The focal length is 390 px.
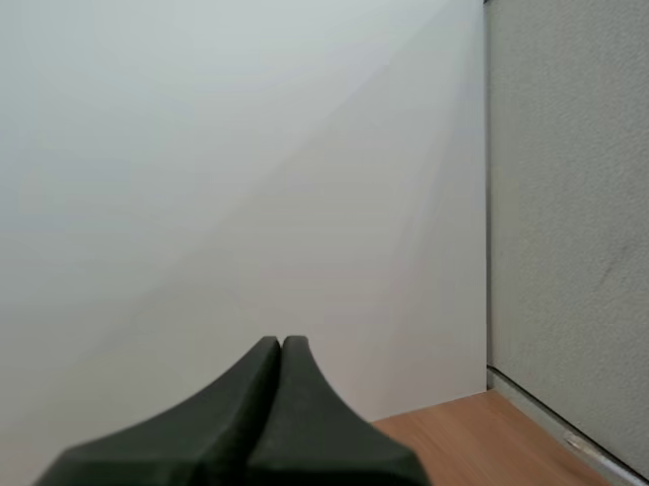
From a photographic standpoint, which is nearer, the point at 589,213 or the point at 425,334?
the point at 589,213

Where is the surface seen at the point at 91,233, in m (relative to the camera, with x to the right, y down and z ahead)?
(-0.276, -0.016, 0.454)

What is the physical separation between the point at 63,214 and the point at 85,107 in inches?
4.79

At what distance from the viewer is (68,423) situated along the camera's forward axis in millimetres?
494

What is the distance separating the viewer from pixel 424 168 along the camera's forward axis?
0.53 meters

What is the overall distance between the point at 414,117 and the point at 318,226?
18.7 cm

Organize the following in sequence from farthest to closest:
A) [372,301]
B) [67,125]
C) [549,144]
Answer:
1. [372,301]
2. [549,144]
3. [67,125]

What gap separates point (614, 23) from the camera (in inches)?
14.53

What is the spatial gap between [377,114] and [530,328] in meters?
0.36

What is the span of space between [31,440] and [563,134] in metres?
0.74

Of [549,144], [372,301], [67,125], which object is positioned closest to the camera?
[67,125]

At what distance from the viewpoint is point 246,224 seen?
1.609 feet

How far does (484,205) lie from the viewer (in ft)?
1.84

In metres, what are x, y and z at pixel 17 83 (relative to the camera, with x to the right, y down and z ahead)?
(-0.325, -0.171, 0.406)

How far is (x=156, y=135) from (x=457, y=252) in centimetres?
42.3

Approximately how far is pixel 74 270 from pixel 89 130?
164 millimetres

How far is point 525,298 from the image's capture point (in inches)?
21.40

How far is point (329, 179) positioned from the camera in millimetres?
501

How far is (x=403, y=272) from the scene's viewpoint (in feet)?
1.81

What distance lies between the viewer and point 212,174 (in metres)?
0.47

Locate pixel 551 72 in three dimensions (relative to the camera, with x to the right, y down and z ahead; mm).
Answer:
(250, -197, 438)

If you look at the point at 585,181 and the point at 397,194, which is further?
the point at 397,194

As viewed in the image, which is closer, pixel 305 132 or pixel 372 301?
pixel 305 132
